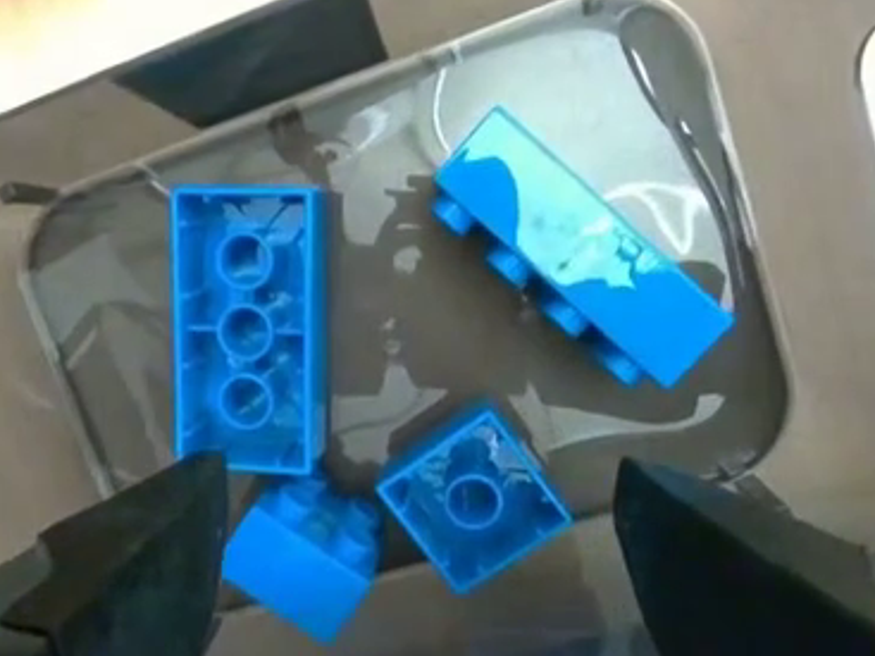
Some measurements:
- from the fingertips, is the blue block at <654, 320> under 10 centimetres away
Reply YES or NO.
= YES
